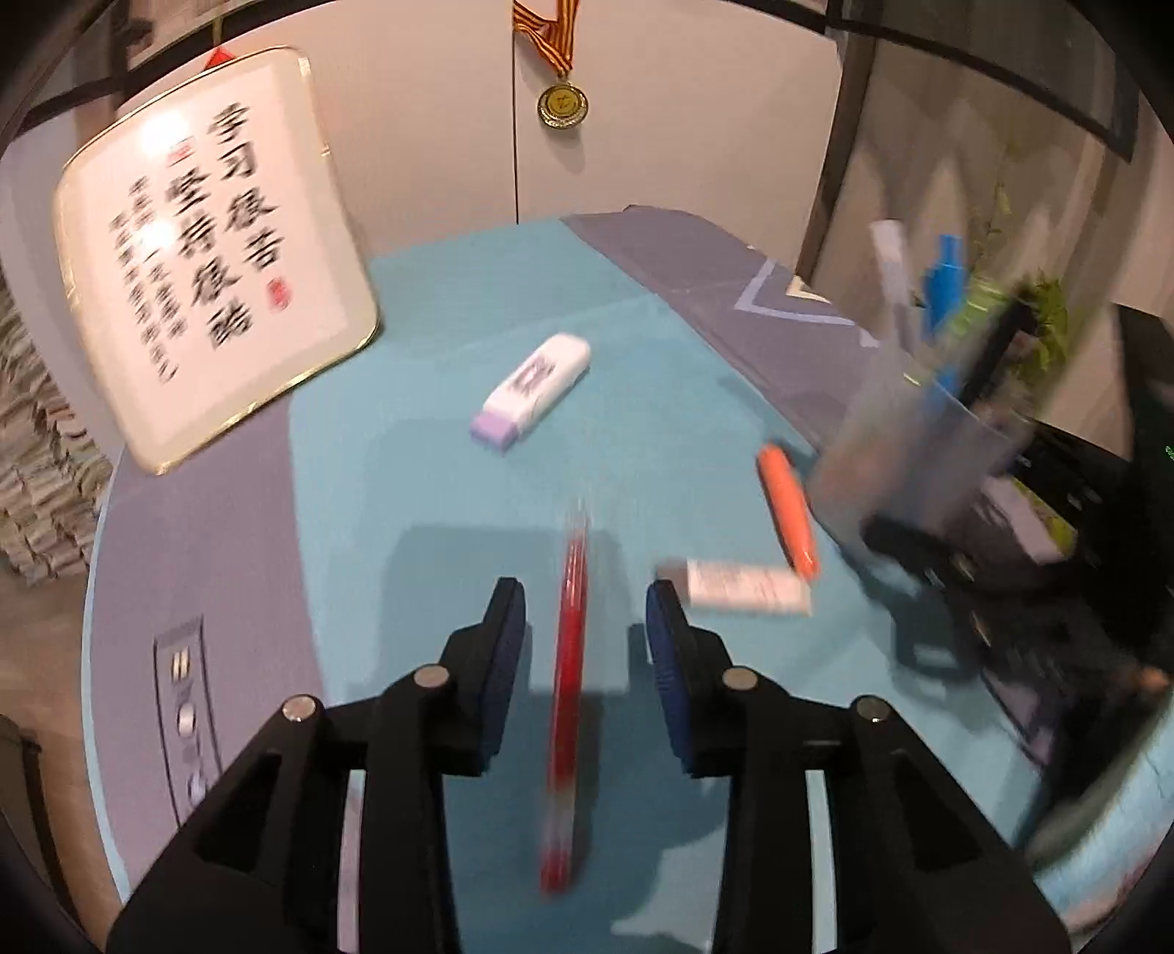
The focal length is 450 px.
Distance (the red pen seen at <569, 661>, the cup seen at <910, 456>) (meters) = 0.142
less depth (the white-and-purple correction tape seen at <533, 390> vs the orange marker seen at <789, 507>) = orange marker
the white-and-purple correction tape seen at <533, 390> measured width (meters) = 0.027
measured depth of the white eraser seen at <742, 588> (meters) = 0.158
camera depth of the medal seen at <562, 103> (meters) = 0.403
